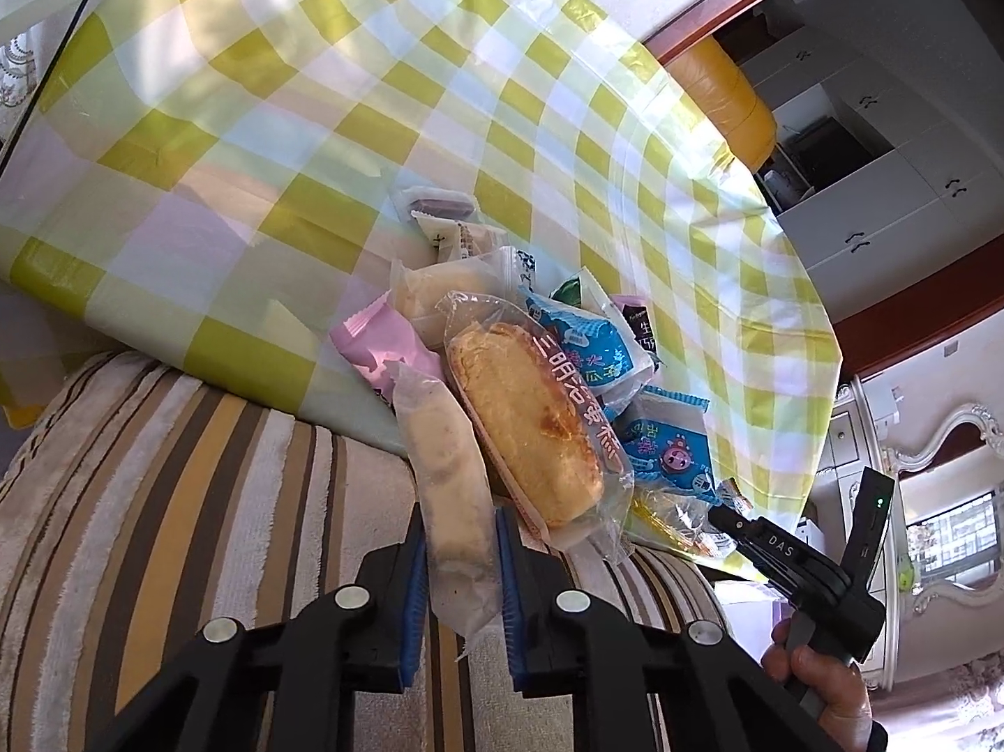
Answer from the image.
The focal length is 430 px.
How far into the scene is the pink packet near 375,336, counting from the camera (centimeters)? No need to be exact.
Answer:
17 cm
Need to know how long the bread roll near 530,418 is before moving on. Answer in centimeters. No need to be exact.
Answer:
9 cm
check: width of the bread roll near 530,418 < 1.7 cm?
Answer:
No
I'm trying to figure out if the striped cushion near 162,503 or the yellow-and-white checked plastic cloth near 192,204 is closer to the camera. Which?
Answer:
The striped cushion
